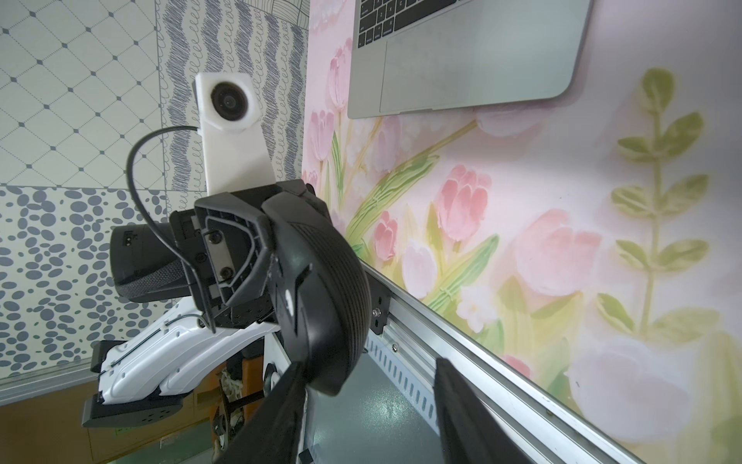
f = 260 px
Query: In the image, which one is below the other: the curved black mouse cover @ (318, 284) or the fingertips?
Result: The fingertips.
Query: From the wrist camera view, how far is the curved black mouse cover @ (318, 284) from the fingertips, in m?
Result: 0.037 meters.
